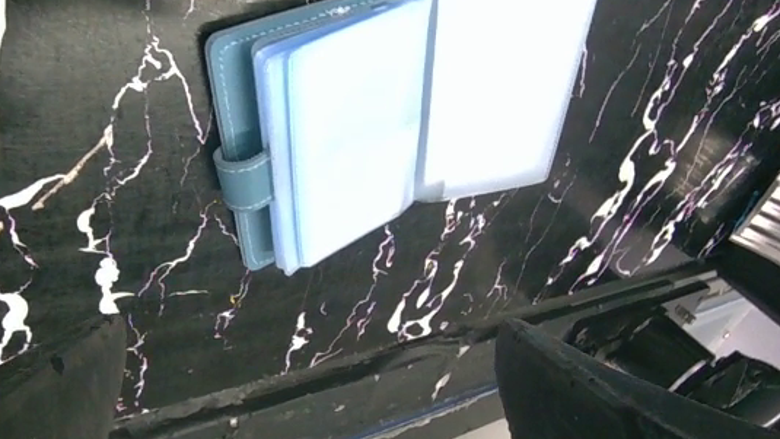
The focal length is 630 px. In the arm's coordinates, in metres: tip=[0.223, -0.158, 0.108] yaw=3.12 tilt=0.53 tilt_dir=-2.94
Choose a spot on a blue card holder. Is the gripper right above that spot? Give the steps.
Blue card holder: pixel (390, 89)
Spot straight below the gripper: (169, 138)
Error right in the picture ≈ 0.079 m
Error up in the picture ≈ 0.003 m
Picture right, in the arm's axes = (cos(yaw), sin(yaw)) = (cos(3.12), sin(3.12)) = (-1.000, 0.022)
Picture up, in the arm's axes = (-sin(yaw), cos(yaw)) = (-0.022, -1.000)
Move = error right · picture right + error up · picture up = 0.079 · (-1.000, 0.022) + 0.003 · (-0.022, -1.000) = (-0.079, -0.001) m
Target = tip + move = (0.223, -0.158) + (-0.079, -0.001) = (0.144, -0.159) m
Length of the move = √((-0.079)² + (-0.001)²) = 0.079 m
Lined up (within 0.02 m)? 0.079 ≥ 0.02, so no
